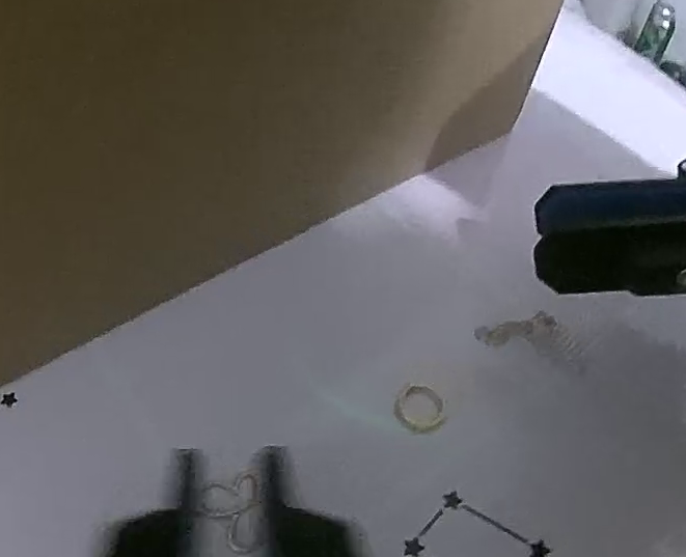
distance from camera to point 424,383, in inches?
About 6.4 in.
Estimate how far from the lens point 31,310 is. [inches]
5.0 in or so.
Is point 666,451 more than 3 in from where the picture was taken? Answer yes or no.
yes
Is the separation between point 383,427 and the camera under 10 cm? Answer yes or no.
no
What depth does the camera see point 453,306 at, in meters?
0.181 m from the camera.
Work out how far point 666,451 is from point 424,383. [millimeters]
The distance is about 77 mm.
